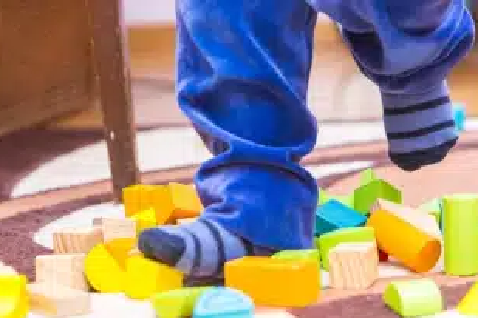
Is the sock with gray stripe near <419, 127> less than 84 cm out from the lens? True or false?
false

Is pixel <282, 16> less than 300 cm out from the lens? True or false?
true

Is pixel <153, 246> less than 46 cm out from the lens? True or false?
false

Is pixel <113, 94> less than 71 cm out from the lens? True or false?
false

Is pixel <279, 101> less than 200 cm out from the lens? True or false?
true

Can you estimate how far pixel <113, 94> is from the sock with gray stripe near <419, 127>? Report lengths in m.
0.28 m

